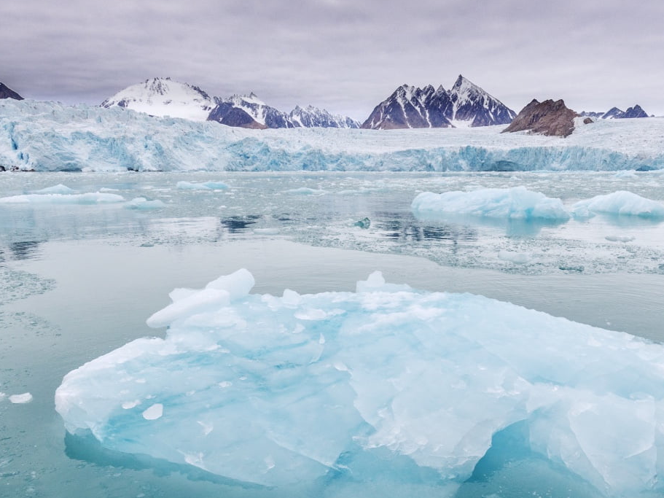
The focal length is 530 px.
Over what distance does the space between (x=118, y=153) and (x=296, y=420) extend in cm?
4399

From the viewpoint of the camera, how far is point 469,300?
13.0 ft

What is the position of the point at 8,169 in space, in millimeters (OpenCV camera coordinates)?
(-23694, -5790, 43751)

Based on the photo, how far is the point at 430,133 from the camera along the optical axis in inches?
2036

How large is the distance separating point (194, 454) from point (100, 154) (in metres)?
44.5

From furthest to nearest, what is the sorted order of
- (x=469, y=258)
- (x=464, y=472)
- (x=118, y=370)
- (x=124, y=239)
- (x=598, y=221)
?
1. (x=598, y=221)
2. (x=124, y=239)
3. (x=469, y=258)
4. (x=118, y=370)
5. (x=464, y=472)

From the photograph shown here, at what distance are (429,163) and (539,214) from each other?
34.1 m

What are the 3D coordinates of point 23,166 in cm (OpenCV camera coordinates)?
(-2224, -593, 4298)

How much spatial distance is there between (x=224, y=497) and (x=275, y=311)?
1543 millimetres

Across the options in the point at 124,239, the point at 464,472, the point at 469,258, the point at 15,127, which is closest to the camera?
the point at 464,472

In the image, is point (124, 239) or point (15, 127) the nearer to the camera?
point (124, 239)

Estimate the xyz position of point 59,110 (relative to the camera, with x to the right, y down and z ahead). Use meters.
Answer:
(-20.43, -10.47, 44.57)

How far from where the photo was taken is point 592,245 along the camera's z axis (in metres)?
8.11

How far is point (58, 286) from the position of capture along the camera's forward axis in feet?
20.2

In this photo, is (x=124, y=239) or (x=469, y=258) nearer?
(x=469, y=258)

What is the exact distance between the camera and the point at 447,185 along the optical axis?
2624 centimetres

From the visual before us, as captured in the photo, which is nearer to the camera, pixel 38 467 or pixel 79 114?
pixel 38 467

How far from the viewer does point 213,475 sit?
2.59 metres

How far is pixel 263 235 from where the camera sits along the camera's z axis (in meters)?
10.2

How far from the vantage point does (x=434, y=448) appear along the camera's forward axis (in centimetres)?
240

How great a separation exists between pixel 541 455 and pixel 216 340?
2028mm

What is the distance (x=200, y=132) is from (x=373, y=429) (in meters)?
45.3

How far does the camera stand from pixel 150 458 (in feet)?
9.08
